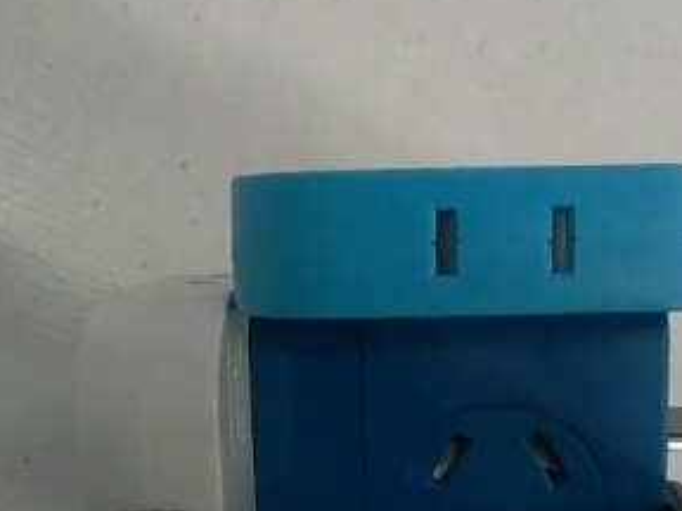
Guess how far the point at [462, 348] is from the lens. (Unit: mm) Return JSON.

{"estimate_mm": 121}

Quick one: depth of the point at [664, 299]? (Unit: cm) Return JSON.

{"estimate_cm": 10.3}

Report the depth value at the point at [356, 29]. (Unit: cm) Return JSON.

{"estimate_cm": 31.4}

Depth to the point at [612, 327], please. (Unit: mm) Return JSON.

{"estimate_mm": 119}

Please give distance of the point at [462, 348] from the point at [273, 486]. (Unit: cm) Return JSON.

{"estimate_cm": 3.2}

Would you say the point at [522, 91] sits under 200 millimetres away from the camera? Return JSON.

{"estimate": false}

